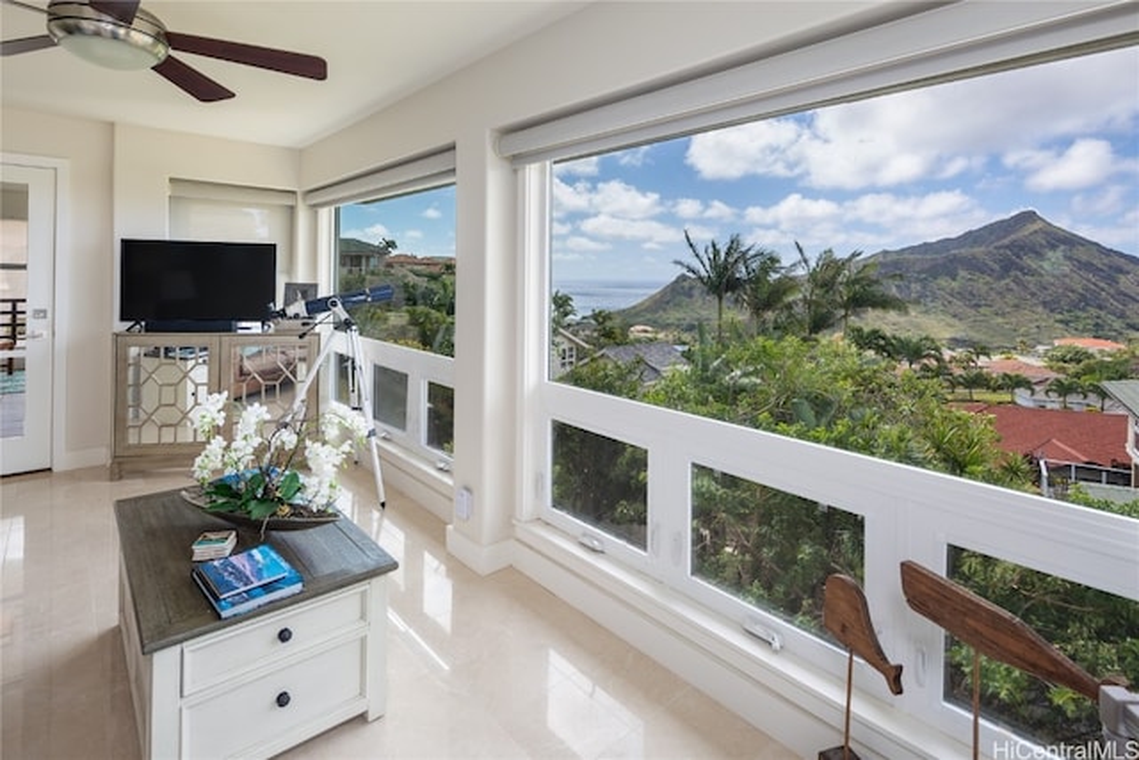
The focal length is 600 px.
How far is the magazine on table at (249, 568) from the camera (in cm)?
161.7
